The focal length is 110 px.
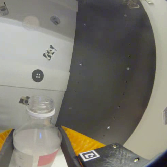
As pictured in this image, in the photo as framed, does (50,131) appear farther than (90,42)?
No

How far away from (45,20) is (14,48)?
0.564ft

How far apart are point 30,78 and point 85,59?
0.661 ft

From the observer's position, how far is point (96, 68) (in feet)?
1.14

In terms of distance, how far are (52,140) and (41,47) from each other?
0.33 m

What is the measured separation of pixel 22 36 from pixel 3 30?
0.218 ft

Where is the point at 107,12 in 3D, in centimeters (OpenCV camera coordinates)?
(11.7, -26.7, 31.1)

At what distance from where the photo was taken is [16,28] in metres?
0.25

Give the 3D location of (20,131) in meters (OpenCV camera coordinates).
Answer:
(-0.065, 0.066, 0.101)

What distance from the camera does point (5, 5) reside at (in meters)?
0.20

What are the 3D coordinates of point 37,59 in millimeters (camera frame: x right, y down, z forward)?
(-147, -92, 327)

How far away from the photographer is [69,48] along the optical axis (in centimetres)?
41.8

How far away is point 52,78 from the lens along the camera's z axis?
38.4 cm

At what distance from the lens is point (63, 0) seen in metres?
0.37

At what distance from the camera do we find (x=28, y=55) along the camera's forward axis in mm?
302

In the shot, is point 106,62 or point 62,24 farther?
point 62,24

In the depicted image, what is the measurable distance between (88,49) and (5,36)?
0.28m

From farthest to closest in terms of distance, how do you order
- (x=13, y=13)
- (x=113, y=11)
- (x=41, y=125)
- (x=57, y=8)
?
1. (x=57, y=8)
2. (x=113, y=11)
3. (x=13, y=13)
4. (x=41, y=125)

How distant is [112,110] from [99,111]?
0.144 feet

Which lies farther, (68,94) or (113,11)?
(68,94)

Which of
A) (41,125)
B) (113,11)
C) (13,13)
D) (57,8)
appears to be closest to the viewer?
(41,125)

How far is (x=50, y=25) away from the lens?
34.1cm

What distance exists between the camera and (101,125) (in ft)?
1.00
